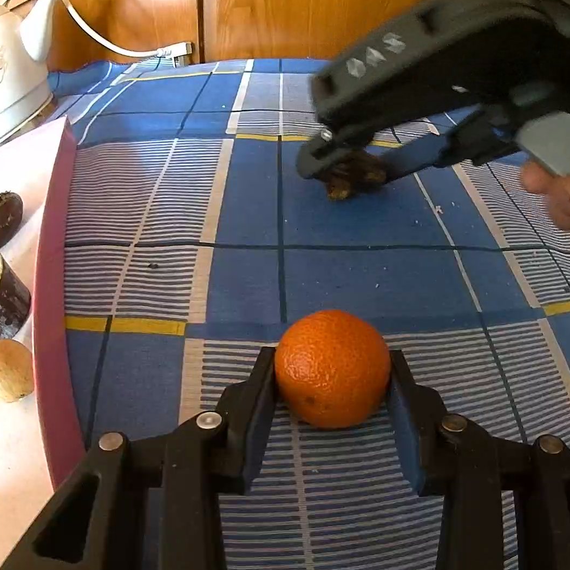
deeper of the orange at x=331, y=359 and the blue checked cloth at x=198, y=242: the blue checked cloth
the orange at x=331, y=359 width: 3.6 cm
